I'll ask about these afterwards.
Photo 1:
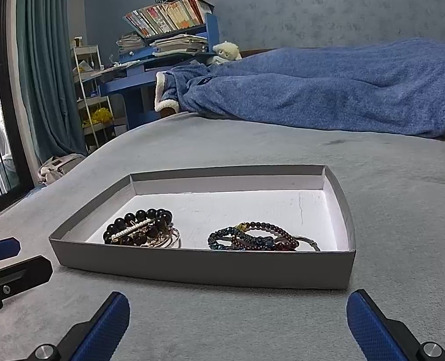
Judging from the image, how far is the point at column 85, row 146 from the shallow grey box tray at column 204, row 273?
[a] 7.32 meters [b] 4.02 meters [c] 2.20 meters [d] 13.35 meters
c
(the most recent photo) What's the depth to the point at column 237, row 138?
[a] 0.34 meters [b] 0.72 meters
b
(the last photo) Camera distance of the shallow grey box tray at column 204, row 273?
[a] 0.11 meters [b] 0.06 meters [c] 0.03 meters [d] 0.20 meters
d
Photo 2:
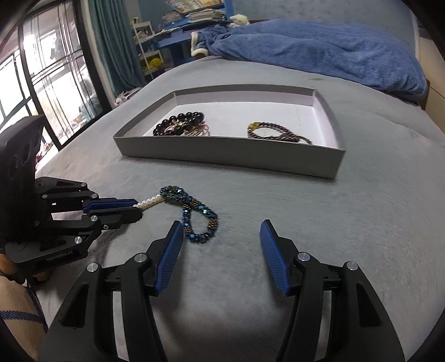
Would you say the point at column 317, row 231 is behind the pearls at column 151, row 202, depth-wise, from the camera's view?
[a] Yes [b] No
b
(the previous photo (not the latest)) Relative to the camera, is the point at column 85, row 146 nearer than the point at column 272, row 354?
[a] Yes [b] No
b
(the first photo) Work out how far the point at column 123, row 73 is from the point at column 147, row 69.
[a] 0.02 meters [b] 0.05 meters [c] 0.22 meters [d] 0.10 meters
c
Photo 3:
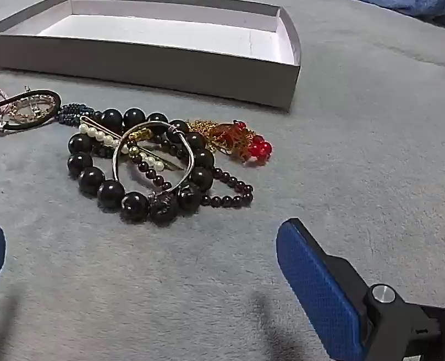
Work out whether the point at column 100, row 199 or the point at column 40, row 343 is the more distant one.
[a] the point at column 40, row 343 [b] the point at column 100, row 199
b
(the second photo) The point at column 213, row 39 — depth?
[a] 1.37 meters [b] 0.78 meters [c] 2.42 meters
b
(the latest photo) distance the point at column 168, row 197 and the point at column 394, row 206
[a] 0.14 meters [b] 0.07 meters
a
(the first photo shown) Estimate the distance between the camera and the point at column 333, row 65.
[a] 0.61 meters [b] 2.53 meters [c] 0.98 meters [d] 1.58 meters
c
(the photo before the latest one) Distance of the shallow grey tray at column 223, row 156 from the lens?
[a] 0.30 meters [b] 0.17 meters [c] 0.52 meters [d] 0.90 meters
b
